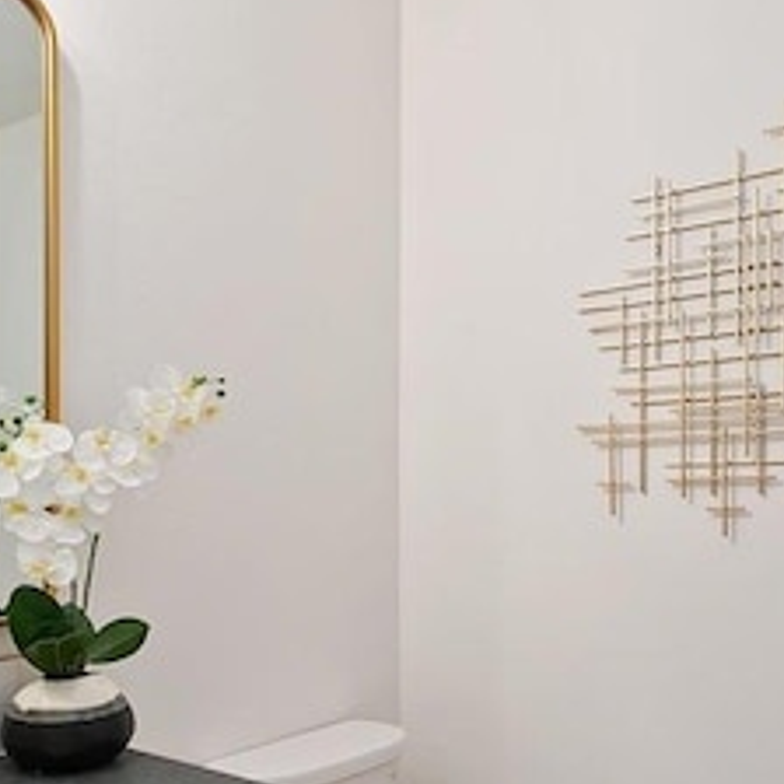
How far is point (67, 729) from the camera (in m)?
1.232
